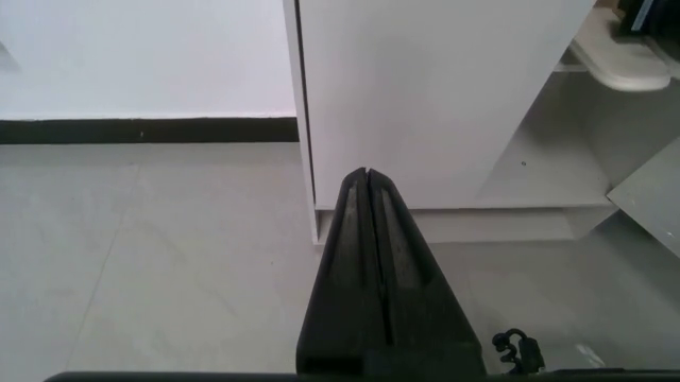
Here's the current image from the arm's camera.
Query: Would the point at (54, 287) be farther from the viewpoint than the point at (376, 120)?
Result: yes
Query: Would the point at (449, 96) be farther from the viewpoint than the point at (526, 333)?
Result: no
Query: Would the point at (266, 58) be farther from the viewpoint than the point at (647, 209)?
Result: yes
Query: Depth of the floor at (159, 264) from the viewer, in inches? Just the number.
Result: 21.5
